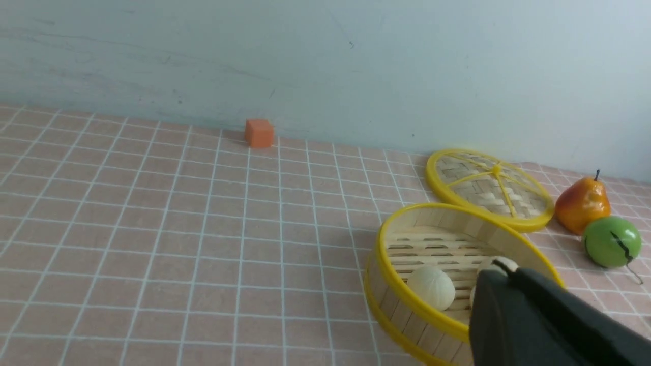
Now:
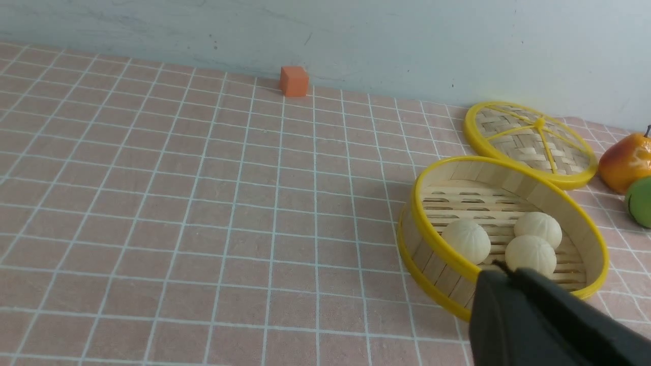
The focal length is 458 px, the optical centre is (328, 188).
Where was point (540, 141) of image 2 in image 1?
[498, 186]
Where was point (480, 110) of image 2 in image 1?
[440, 157]
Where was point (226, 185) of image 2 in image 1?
[190, 238]
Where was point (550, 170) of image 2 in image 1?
[509, 213]
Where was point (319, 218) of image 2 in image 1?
[285, 269]
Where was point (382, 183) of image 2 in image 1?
[348, 231]
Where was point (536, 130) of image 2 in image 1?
[493, 176]
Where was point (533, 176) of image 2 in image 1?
[492, 221]
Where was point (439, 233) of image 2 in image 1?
[404, 280]
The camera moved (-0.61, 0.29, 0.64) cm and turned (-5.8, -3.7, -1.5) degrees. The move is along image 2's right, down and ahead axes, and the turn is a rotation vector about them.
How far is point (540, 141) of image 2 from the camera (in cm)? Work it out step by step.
Match in image 1: (498, 186)
Lens distortion: small
Corrected for the turn = (498, 186) rotated by (5.8, 3.7, 1.5) degrees = (534, 144)
Parallax in x = 534 − 540 = -6 px, too small to triangulate
Depth ≈ 72.5 cm
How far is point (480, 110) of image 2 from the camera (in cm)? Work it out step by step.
Match in image 1: (440, 157)
Lens distortion: small
Corrected for the turn = (440, 157) rotated by (5.8, 3.7, 1.5) degrees = (475, 112)
Parallax in x = 475 − 480 = -5 px, too small to triangulate
Depth ≈ 78.5 cm
